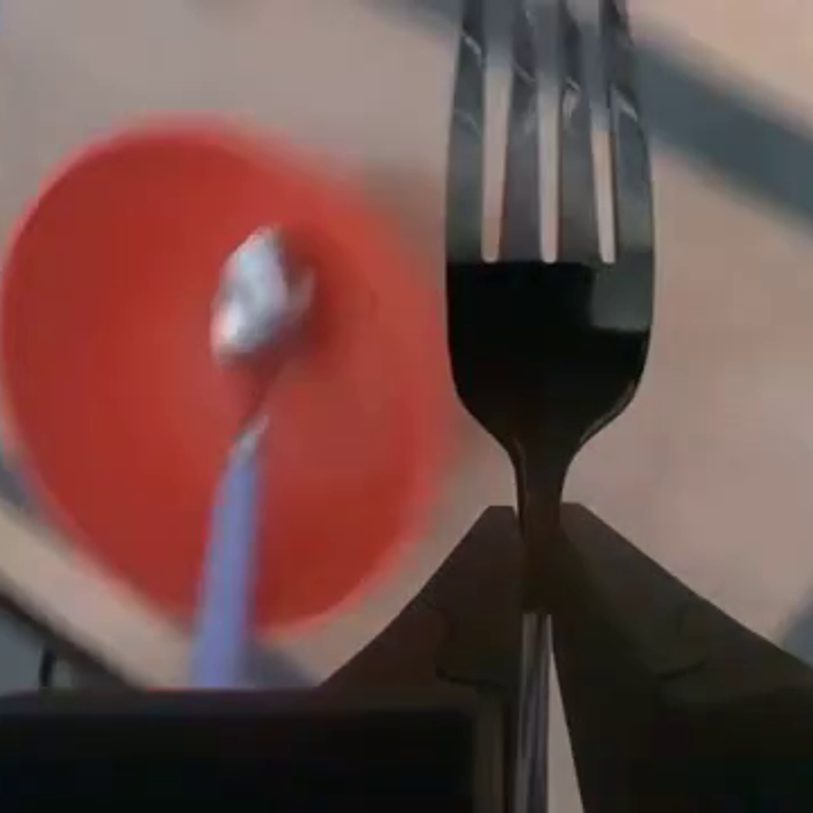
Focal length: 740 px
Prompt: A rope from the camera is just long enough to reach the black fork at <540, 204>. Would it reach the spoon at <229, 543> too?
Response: no

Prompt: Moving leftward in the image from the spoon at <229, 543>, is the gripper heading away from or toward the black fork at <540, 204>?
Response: away from

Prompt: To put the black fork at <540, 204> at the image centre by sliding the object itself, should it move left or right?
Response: left

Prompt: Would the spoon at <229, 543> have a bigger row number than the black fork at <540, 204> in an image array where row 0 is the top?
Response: yes

